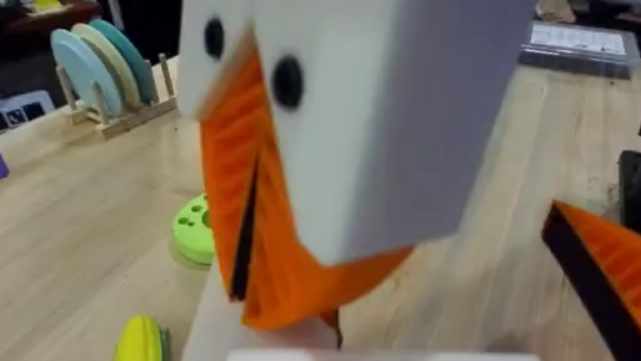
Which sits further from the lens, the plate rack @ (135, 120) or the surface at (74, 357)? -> the plate rack @ (135, 120)
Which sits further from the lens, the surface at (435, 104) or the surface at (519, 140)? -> the surface at (519, 140)
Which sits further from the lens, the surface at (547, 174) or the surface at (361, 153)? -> the surface at (547, 174)
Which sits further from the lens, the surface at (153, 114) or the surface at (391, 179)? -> the surface at (153, 114)
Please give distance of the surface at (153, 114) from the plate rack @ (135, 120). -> about 0.027 m
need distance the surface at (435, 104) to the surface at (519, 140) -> about 0.540 m
